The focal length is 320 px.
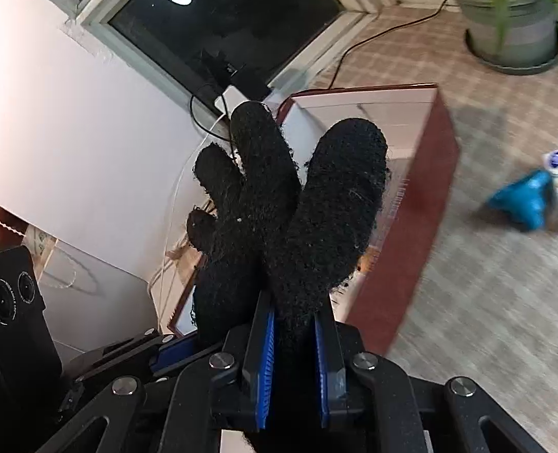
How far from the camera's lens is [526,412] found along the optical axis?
0.159 m

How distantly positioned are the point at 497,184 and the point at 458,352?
0.168 metres

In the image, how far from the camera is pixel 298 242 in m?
0.115

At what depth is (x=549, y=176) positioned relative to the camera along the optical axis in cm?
20.4

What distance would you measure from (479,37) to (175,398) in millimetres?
446

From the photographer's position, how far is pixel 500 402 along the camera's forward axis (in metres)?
0.179

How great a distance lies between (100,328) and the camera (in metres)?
0.589

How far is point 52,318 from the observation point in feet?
1.690

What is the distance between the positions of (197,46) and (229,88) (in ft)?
0.337

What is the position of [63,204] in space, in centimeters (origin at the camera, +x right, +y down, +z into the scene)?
(-35.5, -3.3, 43.2)

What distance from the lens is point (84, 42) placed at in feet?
1.083

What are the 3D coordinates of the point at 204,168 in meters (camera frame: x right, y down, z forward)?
(-0.042, -0.033, 0.175)

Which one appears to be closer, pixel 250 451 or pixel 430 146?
pixel 430 146

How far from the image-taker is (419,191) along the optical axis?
232mm

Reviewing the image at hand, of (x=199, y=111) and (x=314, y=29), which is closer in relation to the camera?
(x=199, y=111)

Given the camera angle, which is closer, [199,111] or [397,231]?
[397,231]

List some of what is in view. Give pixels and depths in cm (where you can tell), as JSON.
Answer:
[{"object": "potted plant", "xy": [512, 15]}, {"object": "open box", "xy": [425, 169], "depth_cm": 23.4}]

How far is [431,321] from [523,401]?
11.7cm
